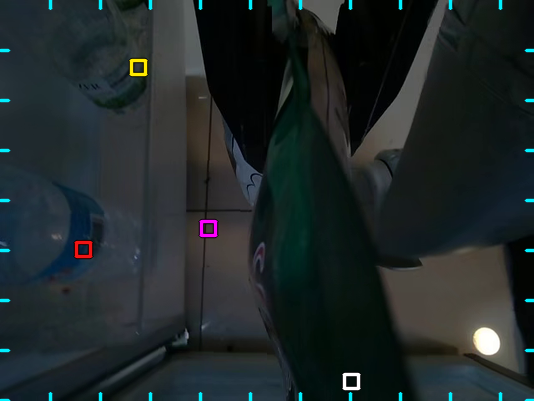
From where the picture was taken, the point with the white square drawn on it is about 5 centimetres away.
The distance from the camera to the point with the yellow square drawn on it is 24 centimetres.
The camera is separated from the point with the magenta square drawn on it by 63 centimetres.
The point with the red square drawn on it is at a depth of 18 centimetres.
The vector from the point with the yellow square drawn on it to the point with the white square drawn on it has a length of 25 centimetres.
